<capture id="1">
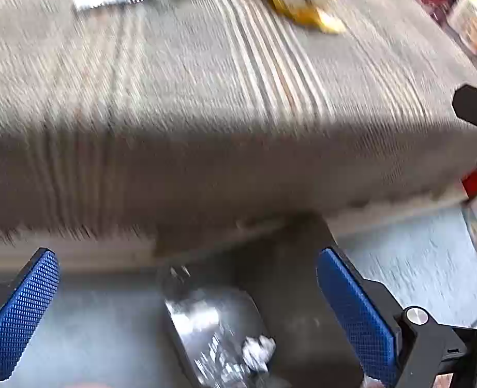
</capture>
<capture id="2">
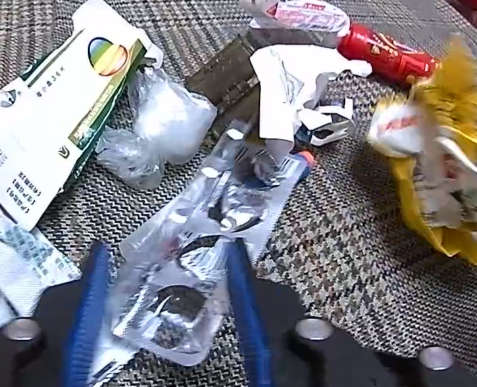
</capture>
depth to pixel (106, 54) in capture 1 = 0.168 m
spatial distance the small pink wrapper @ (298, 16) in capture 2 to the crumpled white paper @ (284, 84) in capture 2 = 0.120 m
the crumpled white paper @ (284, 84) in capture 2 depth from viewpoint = 0.175 m
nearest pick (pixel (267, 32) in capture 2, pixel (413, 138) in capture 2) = Pixel (413, 138) in capture 2
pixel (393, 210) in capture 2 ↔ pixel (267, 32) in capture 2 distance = 0.136 m
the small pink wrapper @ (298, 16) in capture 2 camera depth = 0.267 m
